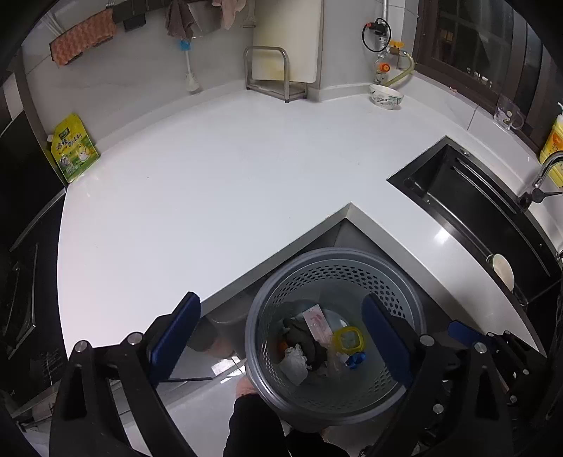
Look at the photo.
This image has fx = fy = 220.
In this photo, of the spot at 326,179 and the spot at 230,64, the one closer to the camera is the spot at 326,179.
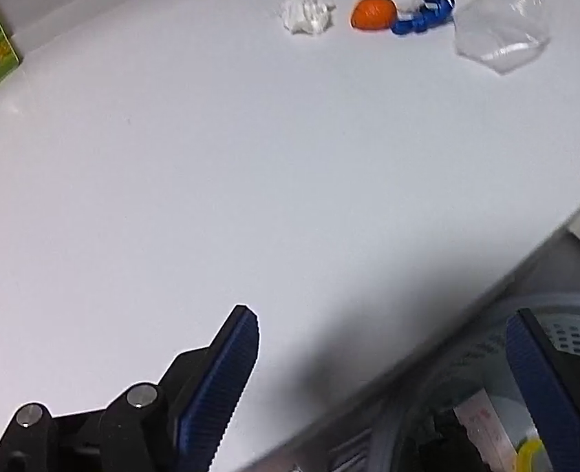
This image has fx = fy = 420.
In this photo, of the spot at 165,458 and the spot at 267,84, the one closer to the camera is the spot at 165,458.
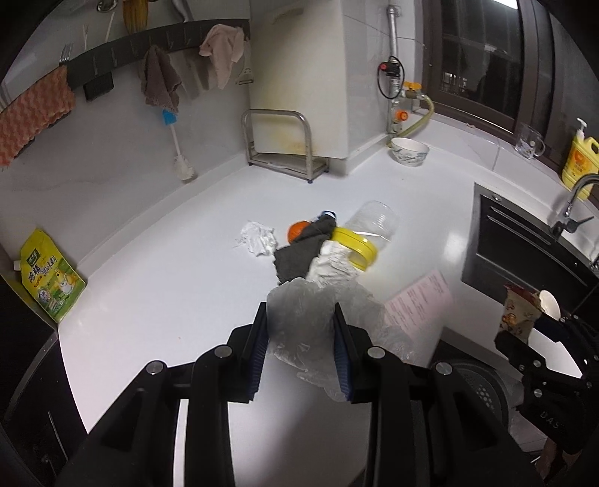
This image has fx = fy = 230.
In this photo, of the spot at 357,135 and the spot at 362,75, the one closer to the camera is the spot at 362,75.
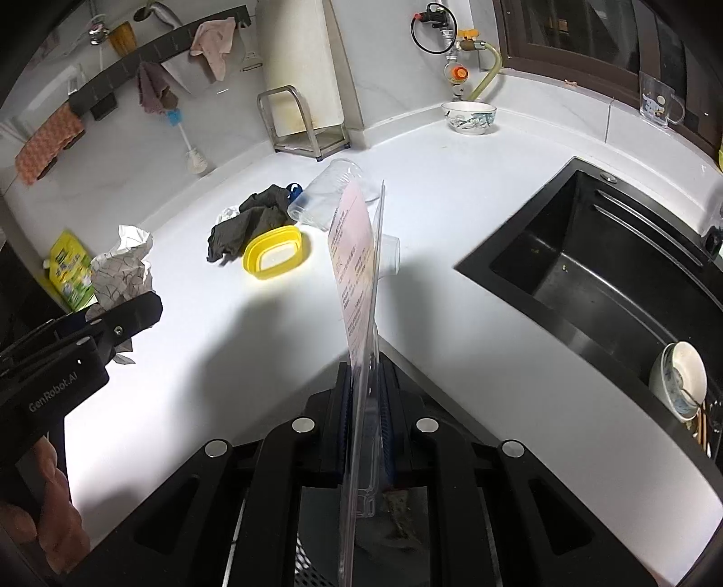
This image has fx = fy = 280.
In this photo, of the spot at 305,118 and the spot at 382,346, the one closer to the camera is the spot at 382,346.
